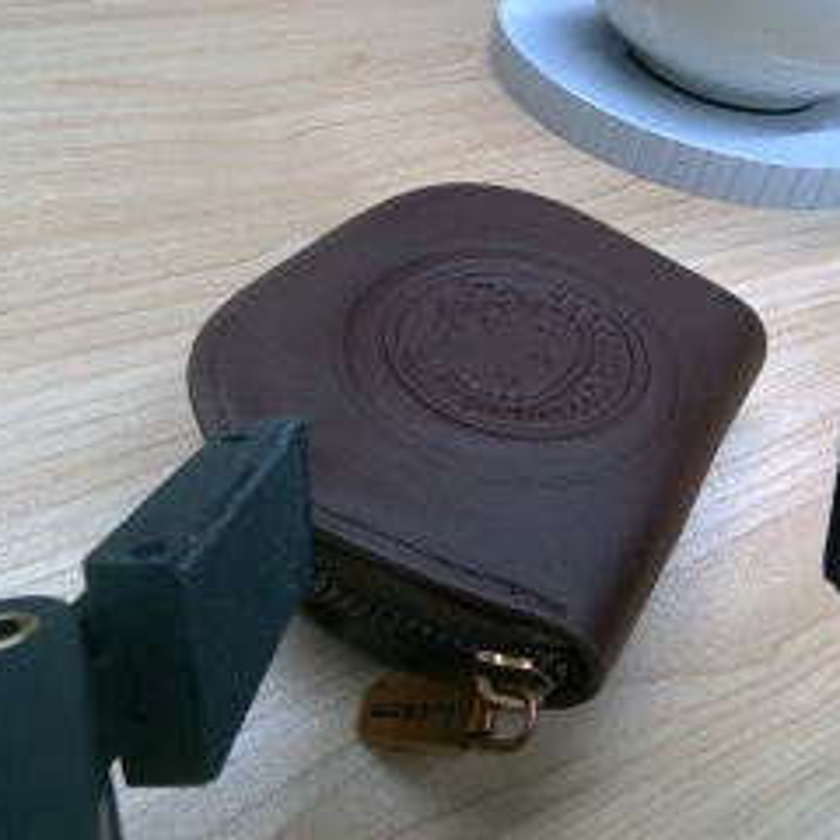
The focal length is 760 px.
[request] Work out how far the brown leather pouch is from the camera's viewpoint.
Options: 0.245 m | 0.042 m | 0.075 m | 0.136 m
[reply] 0.136 m
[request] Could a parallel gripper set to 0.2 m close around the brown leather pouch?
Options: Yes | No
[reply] Yes
